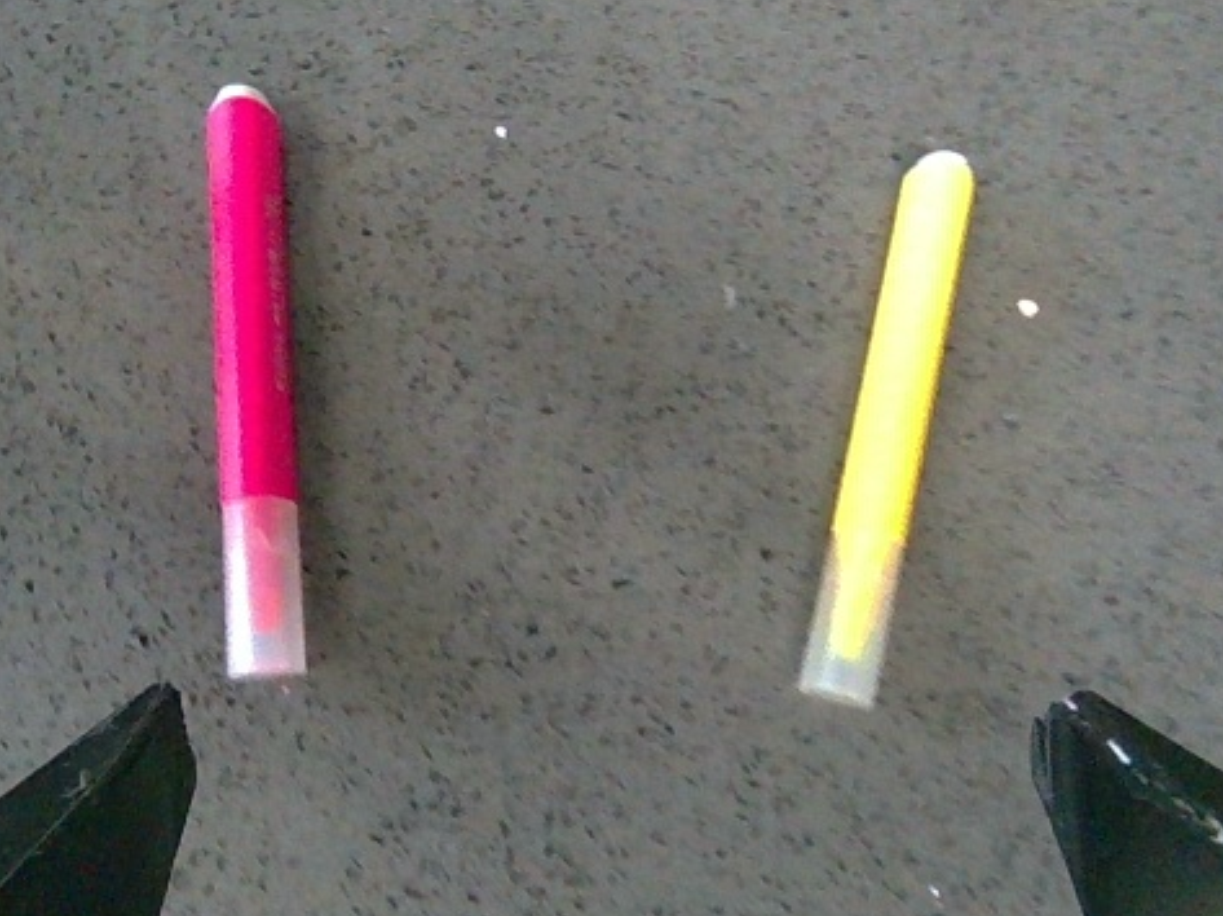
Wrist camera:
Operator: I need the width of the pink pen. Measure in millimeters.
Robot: about 15 mm
